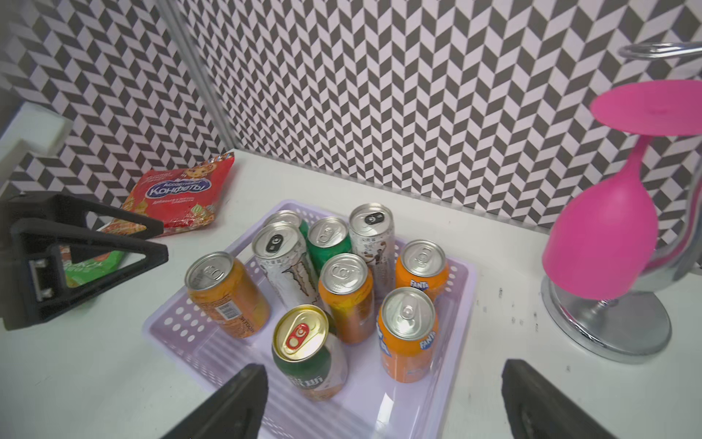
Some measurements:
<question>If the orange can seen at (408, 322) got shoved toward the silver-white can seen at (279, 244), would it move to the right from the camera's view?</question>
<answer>No.</answer>
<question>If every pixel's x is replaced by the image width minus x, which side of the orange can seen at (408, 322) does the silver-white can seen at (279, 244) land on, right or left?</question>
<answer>Right.</answer>
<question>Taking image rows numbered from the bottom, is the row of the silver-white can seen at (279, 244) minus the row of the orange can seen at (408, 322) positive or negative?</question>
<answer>Positive.</answer>
